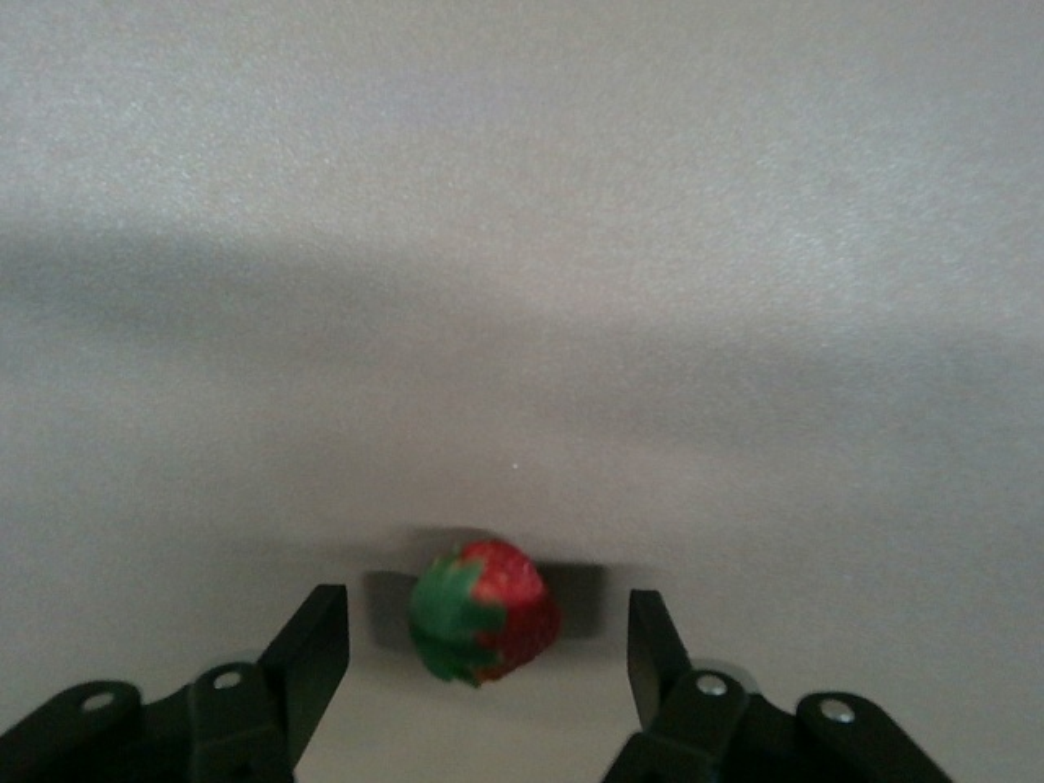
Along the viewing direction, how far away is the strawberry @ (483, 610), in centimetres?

13.9 centimetres from the camera.

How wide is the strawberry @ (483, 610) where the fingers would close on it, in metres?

Probably around 0.033 metres.

